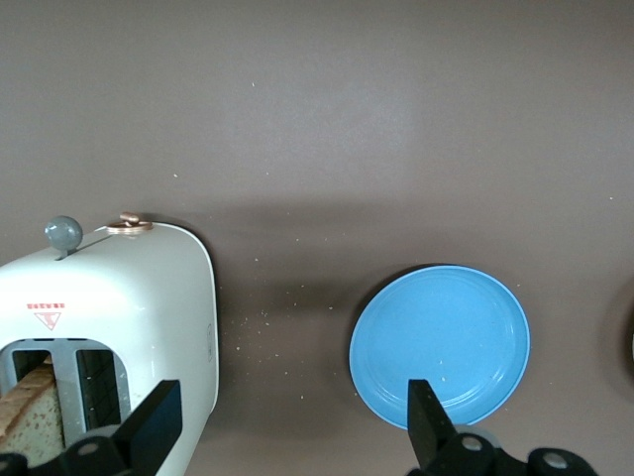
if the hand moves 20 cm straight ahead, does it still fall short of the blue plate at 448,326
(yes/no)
Yes.
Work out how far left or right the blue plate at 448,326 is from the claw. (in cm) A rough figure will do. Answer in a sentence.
The side-to-side move that centers the gripper on the blue plate at 448,326 is 15 cm right.
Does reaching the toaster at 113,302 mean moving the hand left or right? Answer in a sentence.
In the photo, the toaster at 113,302 is found to the left of the gripper.
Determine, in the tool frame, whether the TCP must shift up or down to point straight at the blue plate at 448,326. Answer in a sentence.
In the tool frame, the vertical direction toward the blue plate at 448,326 is down.
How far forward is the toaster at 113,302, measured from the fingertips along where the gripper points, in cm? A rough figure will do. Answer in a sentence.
Along where the gripper points, the separation between its tips and the toaster at 113,302 is 9 cm.
